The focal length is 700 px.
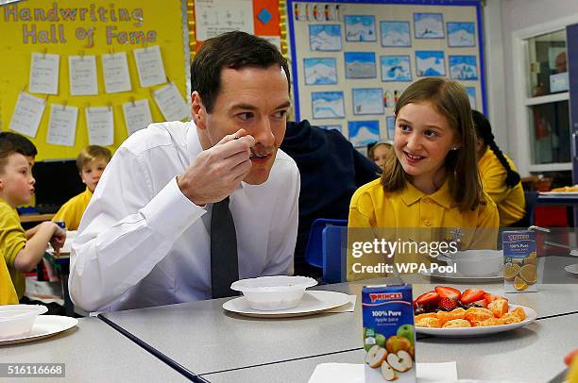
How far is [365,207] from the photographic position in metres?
2.42

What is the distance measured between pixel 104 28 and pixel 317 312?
512 cm

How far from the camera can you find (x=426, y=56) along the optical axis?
23.9 ft

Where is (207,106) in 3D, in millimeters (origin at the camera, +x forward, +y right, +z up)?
(1775, -207, 217)

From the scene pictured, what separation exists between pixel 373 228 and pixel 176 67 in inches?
166

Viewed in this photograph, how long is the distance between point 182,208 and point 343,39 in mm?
5707

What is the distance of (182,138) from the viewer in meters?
1.93

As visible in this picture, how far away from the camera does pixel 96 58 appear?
5980mm

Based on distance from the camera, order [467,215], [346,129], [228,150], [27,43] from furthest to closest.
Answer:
[346,129] → [27,43] → [467,215] → [228,150]

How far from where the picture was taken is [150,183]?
186cm

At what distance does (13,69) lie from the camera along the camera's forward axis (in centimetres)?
575

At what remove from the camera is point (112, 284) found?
162cm

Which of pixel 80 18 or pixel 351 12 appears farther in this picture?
pixel 351 12

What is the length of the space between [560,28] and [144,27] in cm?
407

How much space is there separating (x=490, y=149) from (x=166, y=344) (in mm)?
3033

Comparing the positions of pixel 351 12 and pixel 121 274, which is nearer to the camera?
pixel 121 274

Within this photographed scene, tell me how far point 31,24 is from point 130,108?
41.1 inches

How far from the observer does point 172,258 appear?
1.84 m

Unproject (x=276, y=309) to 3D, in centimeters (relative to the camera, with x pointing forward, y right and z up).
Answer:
(145, -3, -25)

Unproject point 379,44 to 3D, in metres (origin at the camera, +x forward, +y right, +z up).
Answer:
(7.12, 0.92, 1.50)

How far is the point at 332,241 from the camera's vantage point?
2100 mm

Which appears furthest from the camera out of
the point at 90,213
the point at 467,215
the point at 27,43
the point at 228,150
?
the point at 27,43

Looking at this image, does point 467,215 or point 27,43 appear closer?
point 467,215
